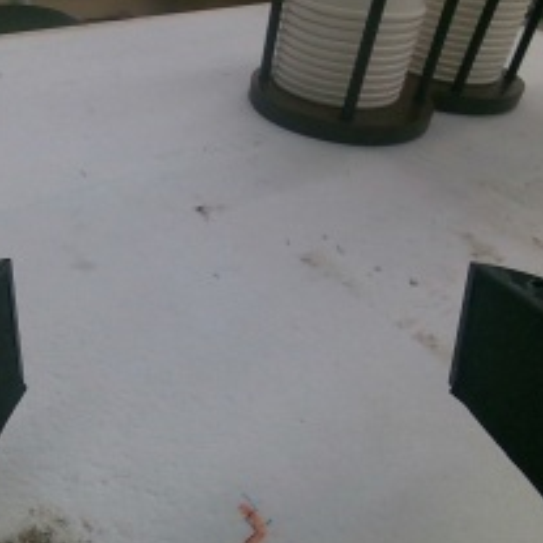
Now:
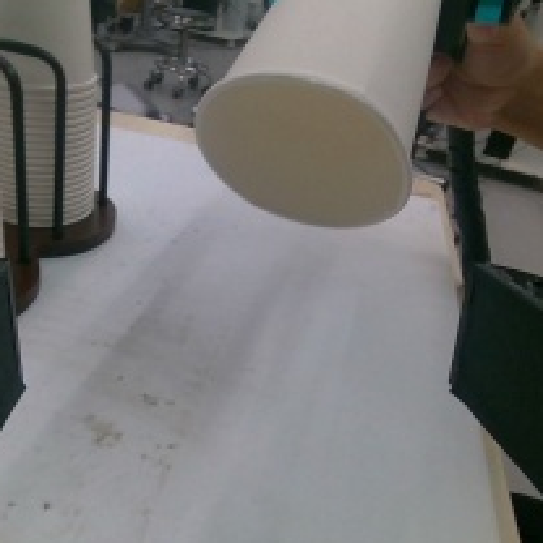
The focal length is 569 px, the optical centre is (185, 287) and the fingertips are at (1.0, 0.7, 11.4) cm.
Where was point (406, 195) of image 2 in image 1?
out of view
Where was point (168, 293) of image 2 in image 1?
out of view
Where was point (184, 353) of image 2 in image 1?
out of view
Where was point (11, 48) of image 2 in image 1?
out of view
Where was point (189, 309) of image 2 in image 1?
out of view
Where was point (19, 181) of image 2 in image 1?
[440, 27]
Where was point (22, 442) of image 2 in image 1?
[396, 232]
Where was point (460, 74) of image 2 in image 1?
out of view
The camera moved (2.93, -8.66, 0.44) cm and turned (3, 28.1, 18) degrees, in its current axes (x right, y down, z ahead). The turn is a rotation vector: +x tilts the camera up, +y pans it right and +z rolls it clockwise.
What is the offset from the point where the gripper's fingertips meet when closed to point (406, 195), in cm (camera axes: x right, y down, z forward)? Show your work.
Same point in image 1: out of view, so can't triangulate
Depth by eye ≈ 18.6 cm
Right of the camera = (x − centre x) × depth / focal length = (406 − 185) × 18.6 / 569 = 7.2 cm
Down from the camera = (y − centre y) × depth / focal length = (195 − 287) × 18.6 / 569 = -3.0 cm
From the fingertips = (right, down, depth) − fingertips = (7.2, -3.0, 18.6) − (1.0, 0.7, 11.4) = (6.2, -3.7, 7.2) cm
If I closed now, would that point be between the fingertips? no
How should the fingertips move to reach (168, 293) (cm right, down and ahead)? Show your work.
Same point in image 1: out of view, so can't triangulate
Depth by eye ≈ 36.1 cm
Right of the camera = (x − centre x) × depth / focal length = (168 − 185) × 36.1 / 569 = -1.1 cm
Down from the camera = (y − centre y) × depth / focal length = (293 − 287) × 36.1 / 569 = 0.4 cm
From the fingertips = (right, down, depth) − fingertips = (-1.1, 0.4, 36.1) − (1.0, 0.7, 11.4) = (-2.1, -0.3, 24.7) cm
If I closed now, would that point be between the fingertips? no
